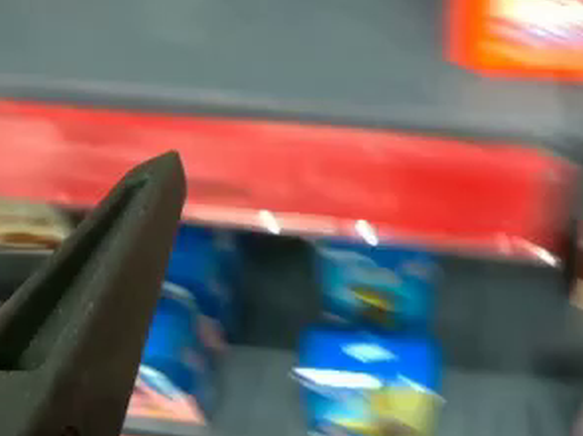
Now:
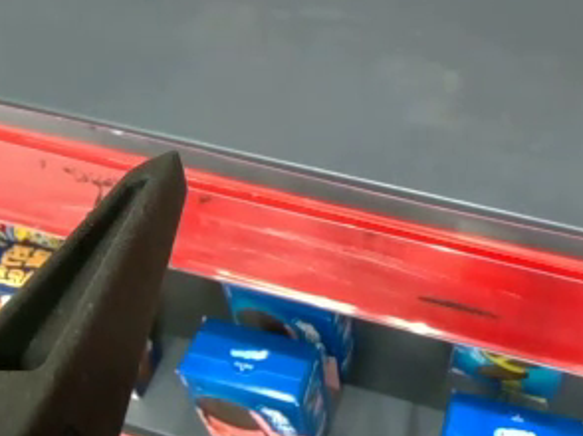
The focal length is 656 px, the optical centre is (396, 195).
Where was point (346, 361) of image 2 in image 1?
[228, 322]
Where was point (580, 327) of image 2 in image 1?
[294, 184]
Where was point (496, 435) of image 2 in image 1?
[357, 357]
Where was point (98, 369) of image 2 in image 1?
on the gripper
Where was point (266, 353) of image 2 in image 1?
hidden
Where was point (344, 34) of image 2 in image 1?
out of view
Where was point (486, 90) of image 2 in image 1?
[221, 4]
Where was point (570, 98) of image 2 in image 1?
[294, 4]
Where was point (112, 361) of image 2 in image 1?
on the gripper
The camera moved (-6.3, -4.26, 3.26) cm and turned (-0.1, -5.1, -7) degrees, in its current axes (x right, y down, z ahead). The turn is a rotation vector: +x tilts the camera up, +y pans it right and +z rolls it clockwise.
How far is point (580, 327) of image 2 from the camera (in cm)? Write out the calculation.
In image 1: (294, 184)
Lens distortion: small
Without the rotation = (294, 184) rotated by (0.1, 5.1, 7) degrees = (355, 174)
Shift in x = 355 - 580 = -225 px
Pixels from centre = 355 - 396 = -41 px
Depth = (focal length * move right - pixels from centre * move ahead) / shift = (656 * (-6.3) - (-41) * 3.26) / (-225) = (-4132.8 - (-133.66)) / (-225) = -3999.14 / (-225) = 17.8 cm
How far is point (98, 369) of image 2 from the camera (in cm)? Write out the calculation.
In image 1: it moves with the camera, so can't triangulate
Depth by eye: about 8.3 cm
